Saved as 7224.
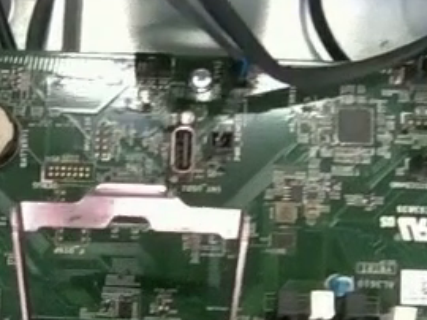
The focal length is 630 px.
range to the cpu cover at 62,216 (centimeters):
20
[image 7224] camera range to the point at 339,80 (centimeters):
21
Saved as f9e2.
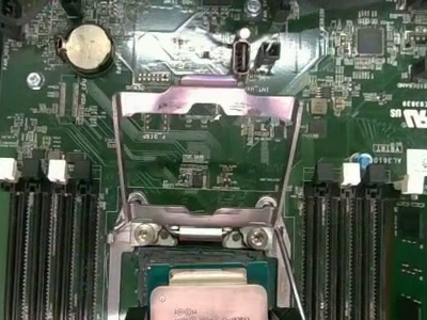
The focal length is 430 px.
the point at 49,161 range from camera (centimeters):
16
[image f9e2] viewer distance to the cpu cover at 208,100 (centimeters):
18
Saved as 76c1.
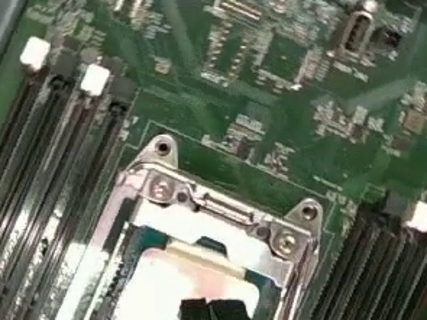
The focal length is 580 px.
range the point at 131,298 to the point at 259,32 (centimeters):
10
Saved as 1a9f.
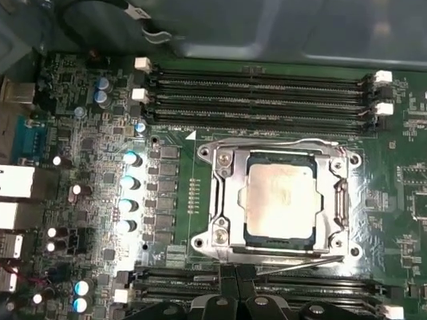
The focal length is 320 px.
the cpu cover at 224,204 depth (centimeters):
19
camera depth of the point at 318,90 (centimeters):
20
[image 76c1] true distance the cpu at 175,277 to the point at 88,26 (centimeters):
9
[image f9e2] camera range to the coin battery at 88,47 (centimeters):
18
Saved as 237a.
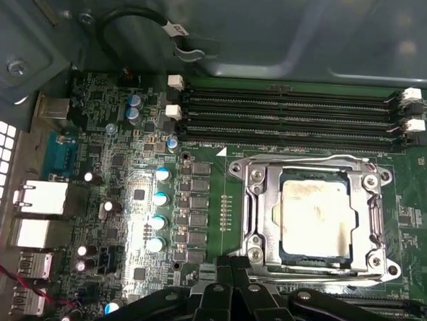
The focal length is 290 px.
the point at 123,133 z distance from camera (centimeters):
19
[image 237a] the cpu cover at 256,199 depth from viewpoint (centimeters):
17
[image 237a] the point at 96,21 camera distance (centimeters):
14
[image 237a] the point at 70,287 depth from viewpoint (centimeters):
16
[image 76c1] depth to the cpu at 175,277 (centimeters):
20
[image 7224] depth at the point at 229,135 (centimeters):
21
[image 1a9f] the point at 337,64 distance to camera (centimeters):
21
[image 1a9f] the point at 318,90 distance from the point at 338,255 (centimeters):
10
